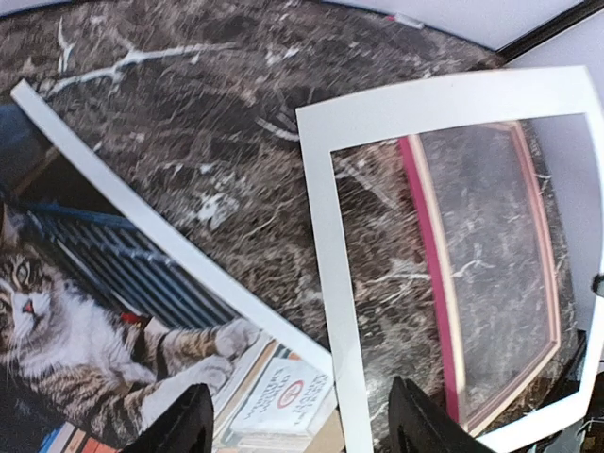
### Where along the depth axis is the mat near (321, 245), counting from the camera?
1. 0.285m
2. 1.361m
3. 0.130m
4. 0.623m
1

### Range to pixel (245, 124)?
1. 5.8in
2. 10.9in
2

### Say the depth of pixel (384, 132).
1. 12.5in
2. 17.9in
1

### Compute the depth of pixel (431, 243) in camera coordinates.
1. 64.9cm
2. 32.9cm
2

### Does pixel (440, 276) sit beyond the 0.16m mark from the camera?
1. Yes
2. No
1

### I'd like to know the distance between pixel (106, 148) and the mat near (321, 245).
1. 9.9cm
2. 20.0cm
2

